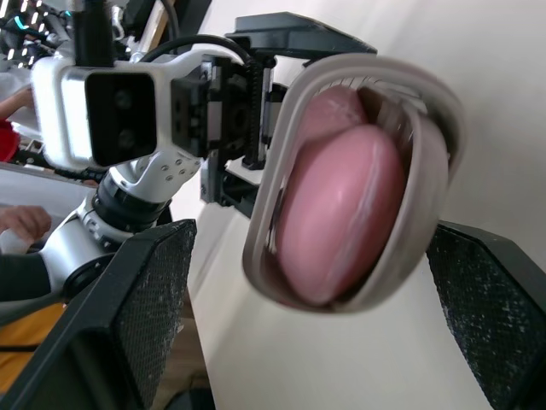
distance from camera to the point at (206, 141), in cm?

Around 16.2cm.

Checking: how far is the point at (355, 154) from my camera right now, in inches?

Around 2.9in.

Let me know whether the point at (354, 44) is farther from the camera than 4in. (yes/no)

Yes.

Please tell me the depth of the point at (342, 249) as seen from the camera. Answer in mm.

Around 72mm.

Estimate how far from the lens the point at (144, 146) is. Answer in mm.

Around 165mm.

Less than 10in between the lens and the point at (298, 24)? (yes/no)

Yes.

